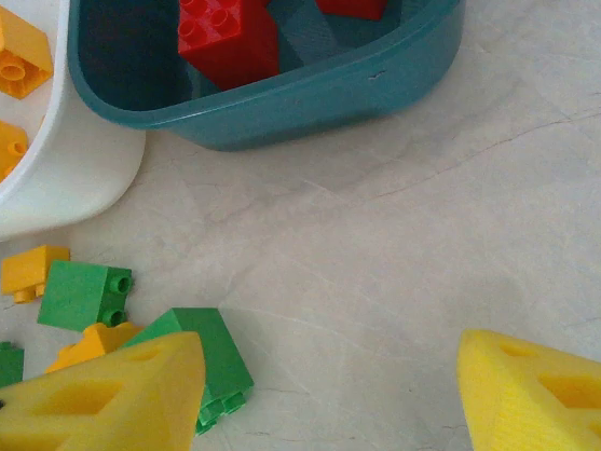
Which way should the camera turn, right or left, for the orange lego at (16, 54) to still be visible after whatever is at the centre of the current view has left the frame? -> left
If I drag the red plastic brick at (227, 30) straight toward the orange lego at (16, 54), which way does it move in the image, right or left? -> left
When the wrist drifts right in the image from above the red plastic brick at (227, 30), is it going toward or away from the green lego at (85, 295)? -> away from
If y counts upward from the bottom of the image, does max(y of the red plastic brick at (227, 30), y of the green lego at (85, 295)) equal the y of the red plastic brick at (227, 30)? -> yes
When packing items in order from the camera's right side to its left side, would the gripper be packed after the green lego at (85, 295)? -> no
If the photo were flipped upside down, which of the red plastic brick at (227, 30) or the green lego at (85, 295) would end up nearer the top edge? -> the green lego
